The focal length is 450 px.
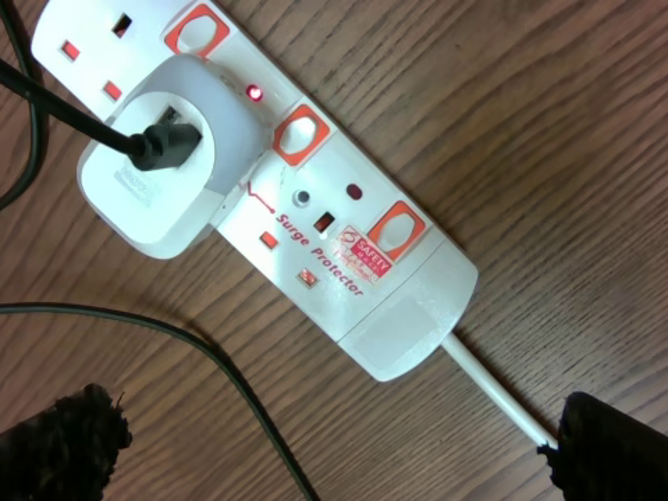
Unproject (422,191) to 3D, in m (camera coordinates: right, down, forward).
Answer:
(0.039, -0.026, 0.199)

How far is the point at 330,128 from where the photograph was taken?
0.18 metres

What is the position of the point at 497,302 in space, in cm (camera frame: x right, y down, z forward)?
(7.6, 2.4, 20.7)

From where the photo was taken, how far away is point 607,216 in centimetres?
19.1

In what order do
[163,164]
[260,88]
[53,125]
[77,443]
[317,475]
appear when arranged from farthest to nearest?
[317,475]
[53,125]
[260,88]
[163,164]
[77,443]

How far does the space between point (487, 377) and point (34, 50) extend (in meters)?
0.23

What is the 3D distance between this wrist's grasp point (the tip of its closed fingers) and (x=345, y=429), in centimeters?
15.3

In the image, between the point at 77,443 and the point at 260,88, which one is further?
the point at 260,88

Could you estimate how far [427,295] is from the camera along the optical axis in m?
0.18

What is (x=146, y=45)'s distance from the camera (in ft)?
0.57

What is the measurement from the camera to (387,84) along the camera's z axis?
19.0 centimetres

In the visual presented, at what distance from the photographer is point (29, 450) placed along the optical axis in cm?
6.9

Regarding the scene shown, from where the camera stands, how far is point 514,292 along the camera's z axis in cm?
20.5

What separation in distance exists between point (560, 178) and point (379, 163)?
77 mm

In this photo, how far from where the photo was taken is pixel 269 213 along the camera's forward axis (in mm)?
183

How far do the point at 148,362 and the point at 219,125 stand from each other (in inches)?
6.02

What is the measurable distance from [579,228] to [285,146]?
0.13 m

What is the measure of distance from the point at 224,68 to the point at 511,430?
8.35 inches

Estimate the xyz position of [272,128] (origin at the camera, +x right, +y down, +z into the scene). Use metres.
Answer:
(-0.024, -0.047, 0.174)

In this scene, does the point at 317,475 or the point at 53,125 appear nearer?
the point at 53,125

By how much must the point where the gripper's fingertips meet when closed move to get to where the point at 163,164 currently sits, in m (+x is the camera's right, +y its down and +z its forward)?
(-0.055, -0.061, 0.046)

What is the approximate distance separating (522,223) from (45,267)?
23.6 cm

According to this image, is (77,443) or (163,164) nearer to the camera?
(77,443)

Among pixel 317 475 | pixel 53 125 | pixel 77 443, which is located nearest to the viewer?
pixel 77 443

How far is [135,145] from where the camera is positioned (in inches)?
5.19

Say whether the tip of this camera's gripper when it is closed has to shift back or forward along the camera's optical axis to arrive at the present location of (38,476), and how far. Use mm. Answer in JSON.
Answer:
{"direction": "back", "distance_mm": 23}

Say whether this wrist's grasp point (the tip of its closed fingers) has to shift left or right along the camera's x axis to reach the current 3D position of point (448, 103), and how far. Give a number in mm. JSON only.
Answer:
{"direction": "right", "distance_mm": 47}
